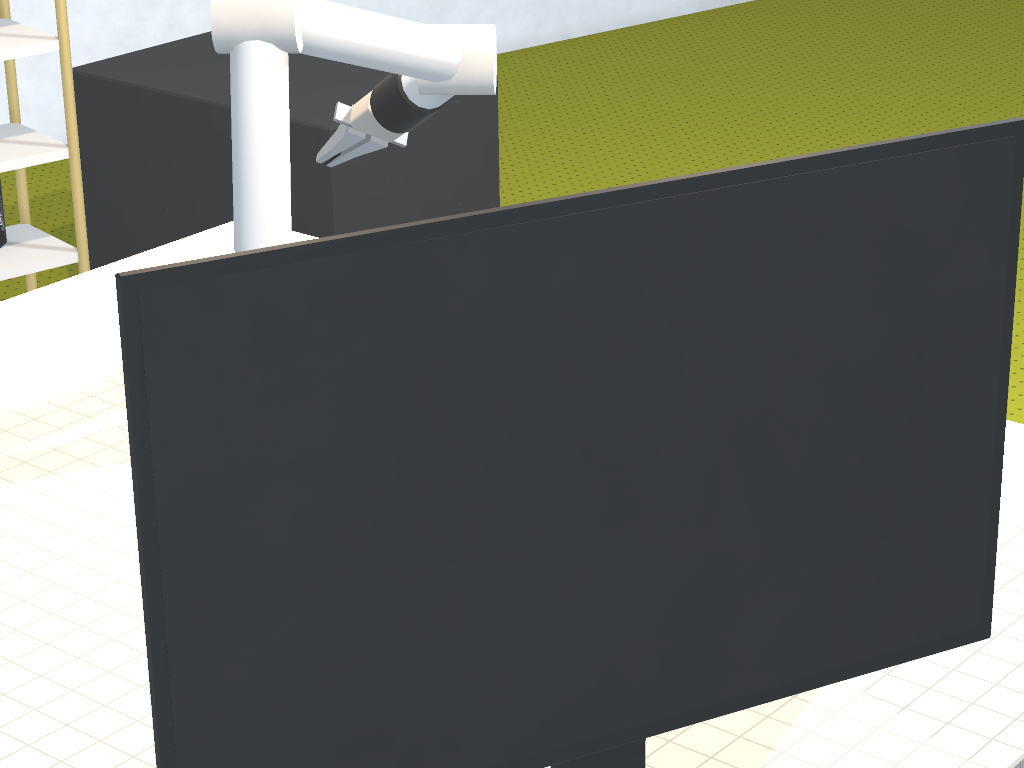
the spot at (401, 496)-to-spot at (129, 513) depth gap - 2.4 feet.
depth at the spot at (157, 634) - 4.1 feet.
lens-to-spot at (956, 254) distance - 4.7 feet.
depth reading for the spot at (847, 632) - 4.9 feet.
